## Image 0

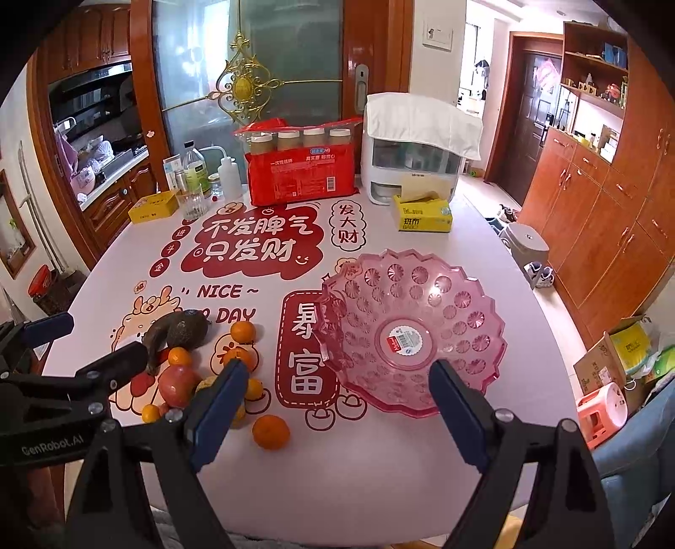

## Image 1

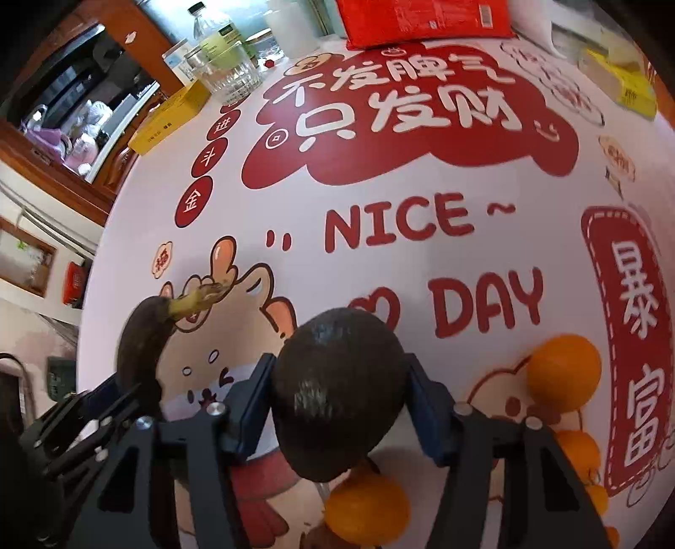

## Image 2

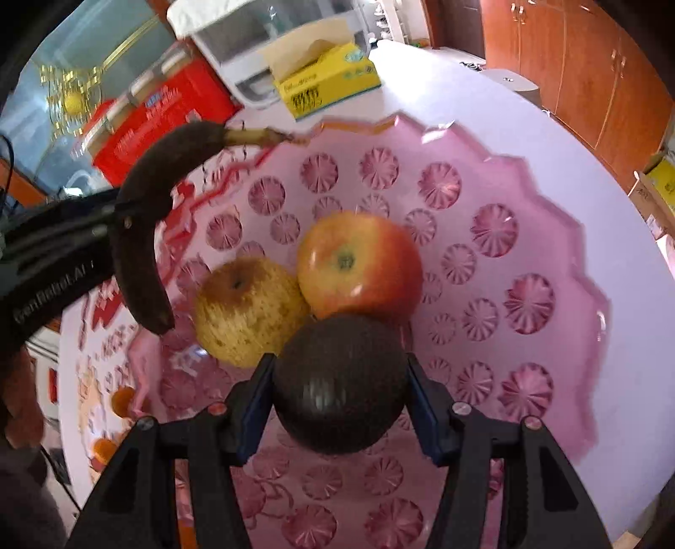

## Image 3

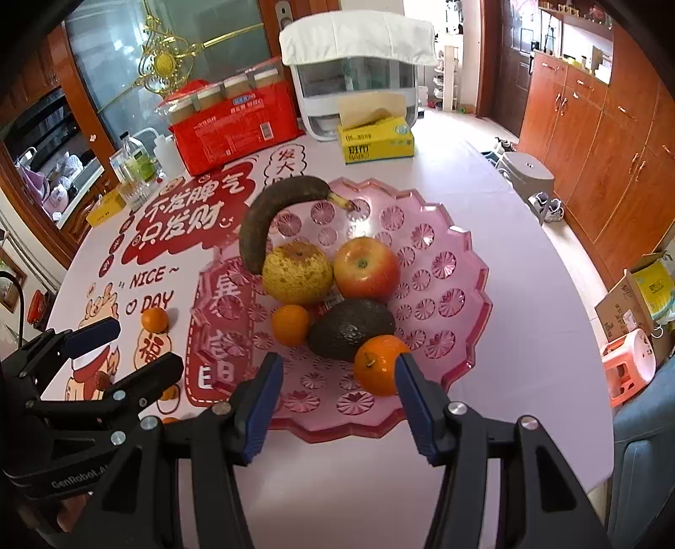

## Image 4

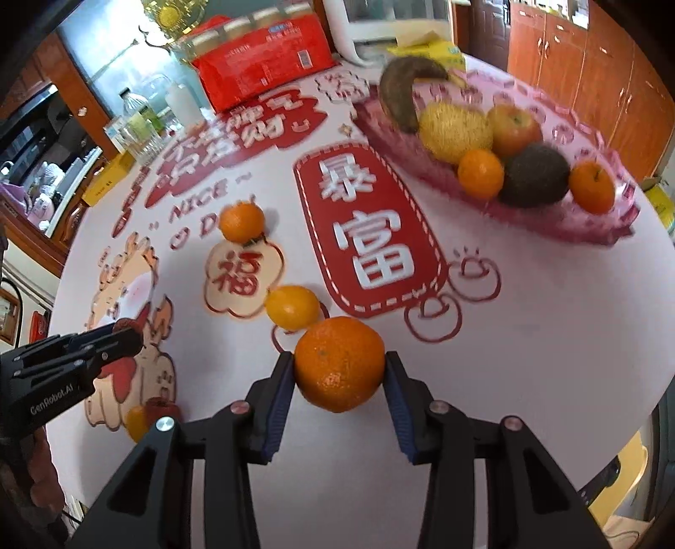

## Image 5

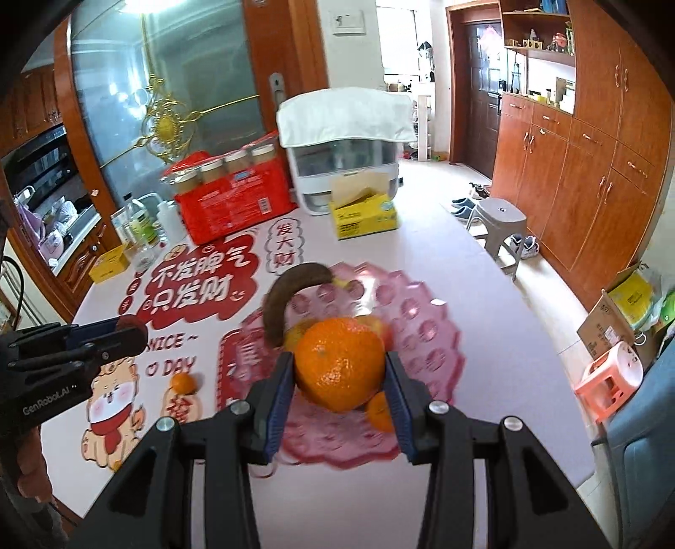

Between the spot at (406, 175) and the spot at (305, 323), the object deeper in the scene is the spot at (406, 175).
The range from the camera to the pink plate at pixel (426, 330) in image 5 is 0.32 meters.
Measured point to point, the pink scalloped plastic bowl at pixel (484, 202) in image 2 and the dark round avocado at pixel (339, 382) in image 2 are 0.12 meters apart.
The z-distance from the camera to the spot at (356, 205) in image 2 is 0.17 meters.
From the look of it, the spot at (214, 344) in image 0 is 0.38 meters from the camera.
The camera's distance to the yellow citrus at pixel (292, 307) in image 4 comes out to 0.16 meters.
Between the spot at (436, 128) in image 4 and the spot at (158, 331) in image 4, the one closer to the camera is the spot at (436, 128) in image 4.
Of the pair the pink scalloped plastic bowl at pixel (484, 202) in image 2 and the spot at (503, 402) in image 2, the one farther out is the pink scalloped plastic bowl at pixel (484, 202) in image 2.
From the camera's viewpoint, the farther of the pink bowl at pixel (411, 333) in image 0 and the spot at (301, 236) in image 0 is the spot at (301, 236) in image 0.
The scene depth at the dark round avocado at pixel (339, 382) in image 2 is 0.08 meters.
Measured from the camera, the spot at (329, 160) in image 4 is 0.26 meters away.
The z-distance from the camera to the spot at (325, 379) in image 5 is 0.10 meters.
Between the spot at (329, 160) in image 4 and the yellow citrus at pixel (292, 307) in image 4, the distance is 0.18 meters.
